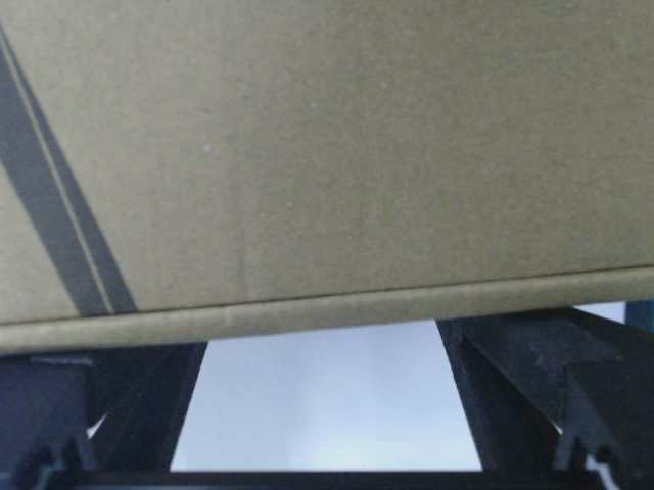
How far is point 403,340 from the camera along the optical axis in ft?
0.87

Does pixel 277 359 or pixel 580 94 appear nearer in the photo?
pixel 580 94

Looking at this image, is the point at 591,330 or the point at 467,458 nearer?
the point at 591,330

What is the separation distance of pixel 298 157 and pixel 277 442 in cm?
20.2

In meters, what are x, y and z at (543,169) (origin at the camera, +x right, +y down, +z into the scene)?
(0.029, -0.011, 0.089)

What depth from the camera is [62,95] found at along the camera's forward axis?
0.08 metres

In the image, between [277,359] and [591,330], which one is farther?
[277,359]

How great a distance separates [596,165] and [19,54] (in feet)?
0.24

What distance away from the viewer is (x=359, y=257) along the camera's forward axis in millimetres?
92

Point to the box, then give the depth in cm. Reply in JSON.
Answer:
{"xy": [327, 152], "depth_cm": 8.5}

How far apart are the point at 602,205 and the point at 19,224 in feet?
0.26

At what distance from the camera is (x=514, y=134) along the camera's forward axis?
0.09m

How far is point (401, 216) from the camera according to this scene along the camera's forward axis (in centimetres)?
9.0

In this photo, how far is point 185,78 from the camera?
8.0 centimetres

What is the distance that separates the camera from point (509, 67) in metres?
0.08

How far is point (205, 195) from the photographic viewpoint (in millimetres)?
87

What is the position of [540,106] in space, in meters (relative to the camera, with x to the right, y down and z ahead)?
(0.028, -0.019, 0.085)
